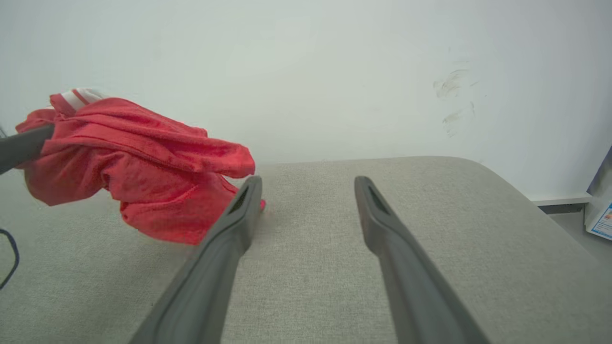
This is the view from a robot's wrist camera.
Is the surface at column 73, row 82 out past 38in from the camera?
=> nope
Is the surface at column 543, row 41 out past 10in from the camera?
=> yep
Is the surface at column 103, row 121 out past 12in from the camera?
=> nope
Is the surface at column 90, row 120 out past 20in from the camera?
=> nope
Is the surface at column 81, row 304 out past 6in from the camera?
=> yep
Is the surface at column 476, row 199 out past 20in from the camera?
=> nope
